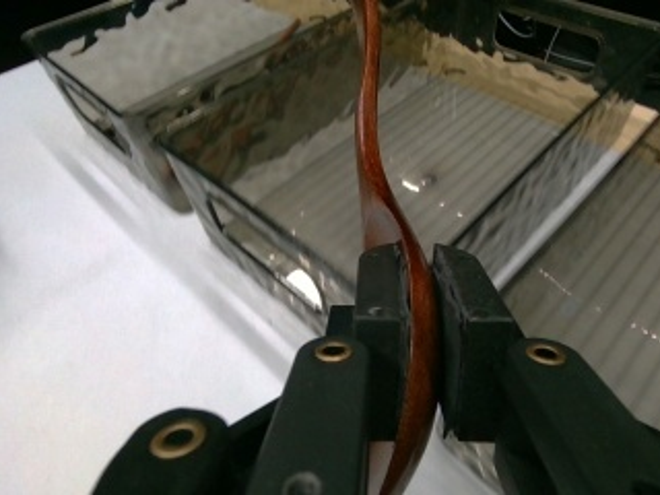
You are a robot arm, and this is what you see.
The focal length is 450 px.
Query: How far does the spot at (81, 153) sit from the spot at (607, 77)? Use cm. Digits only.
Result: 38.9
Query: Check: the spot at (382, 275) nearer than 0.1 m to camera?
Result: yes
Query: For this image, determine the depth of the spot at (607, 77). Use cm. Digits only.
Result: 28.8
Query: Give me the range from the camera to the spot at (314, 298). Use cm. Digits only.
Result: 20.6
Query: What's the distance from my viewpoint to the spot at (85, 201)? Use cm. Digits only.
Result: 32.4
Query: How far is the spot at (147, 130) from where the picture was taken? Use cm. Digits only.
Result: 25.2
